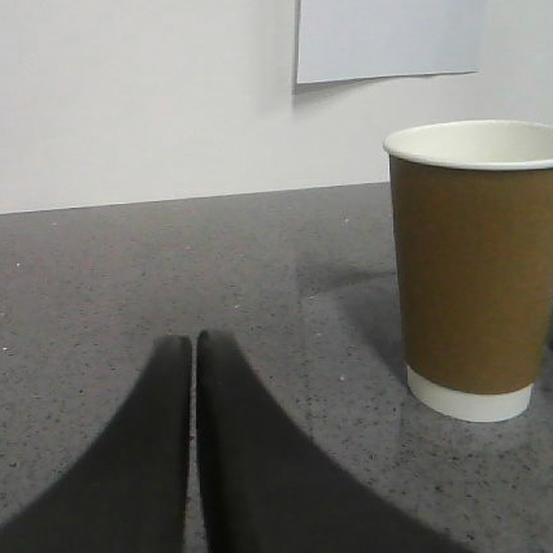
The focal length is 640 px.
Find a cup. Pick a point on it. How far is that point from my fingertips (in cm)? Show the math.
Where the fingertips would meet: at (191, 372), depth ≈ 12.0 cm
Cup: at (486, 268), depth ≈ 28.3 cm
Ahead = object depth - fingertip depth = 28.3 - 12.0 = 16.3 cm
Right of the fingertips ≈ 12.9 cm
Down from the fingertips ≈ -0.6 cm
Distance = √(ahead² + right² + down²) = √(16.3² + 12.9² + (-0.6)²) = 20.8 cm
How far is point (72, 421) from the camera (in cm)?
31.7
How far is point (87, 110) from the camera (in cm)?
67.5
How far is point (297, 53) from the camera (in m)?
0.662
